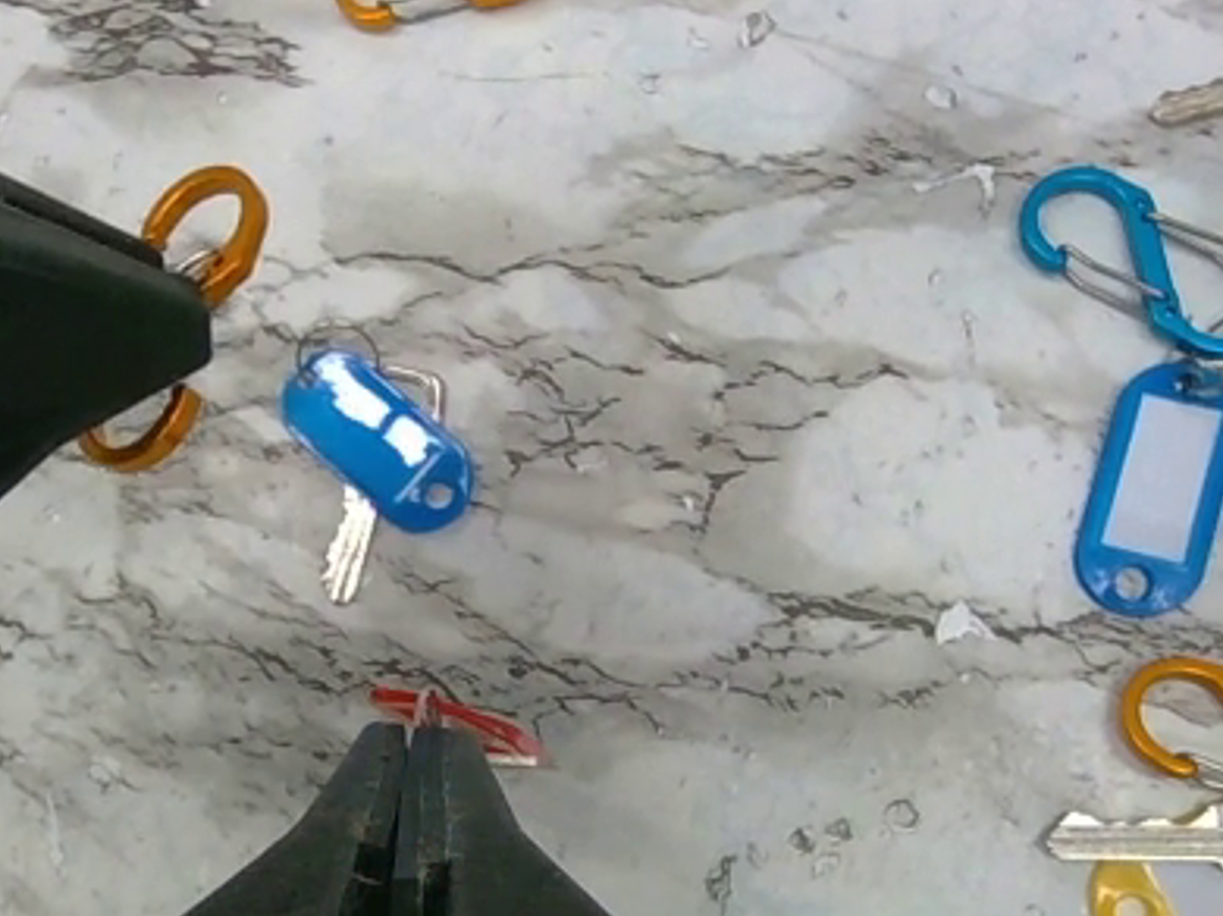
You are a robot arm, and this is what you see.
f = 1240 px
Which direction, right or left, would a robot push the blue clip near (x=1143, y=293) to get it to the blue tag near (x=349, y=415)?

Left.

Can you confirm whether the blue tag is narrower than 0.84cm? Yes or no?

No.

